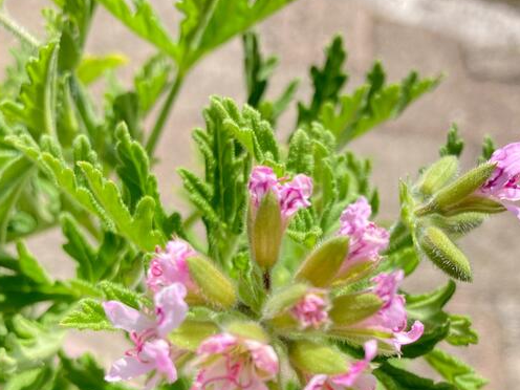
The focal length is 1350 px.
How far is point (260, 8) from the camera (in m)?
0.263
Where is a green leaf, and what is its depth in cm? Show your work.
Position in the image: (372, 104)
Opposite edges: (324, 126), (438, 79)
Apparent size = sqrt((438 - 324)**2 + (126 - 79)**2) = 123 px
Physical size ~ 2.5 cm
Depth = focal length * physical size / apparent size = 1350 * 2.5 / 123 = 27.4 cm
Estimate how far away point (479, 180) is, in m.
0.231
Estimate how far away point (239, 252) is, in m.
0.249
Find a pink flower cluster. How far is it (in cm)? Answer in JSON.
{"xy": [263, 347], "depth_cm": 20.9}
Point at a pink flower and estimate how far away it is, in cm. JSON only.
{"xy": [147, 342], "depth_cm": 21.1}
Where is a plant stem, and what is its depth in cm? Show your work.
Position in the image: (164, 114)
Opposite edges: (148, 154), (181, 71)
Apparent size = sqrt((181 - 148)**2 + (154 - 71)**2) = 89 px
Physical size ~ 1.8 cm
Depth = focal length * physical size / apparent size = 1350 * 1.8 / 89 = 27.3 cm
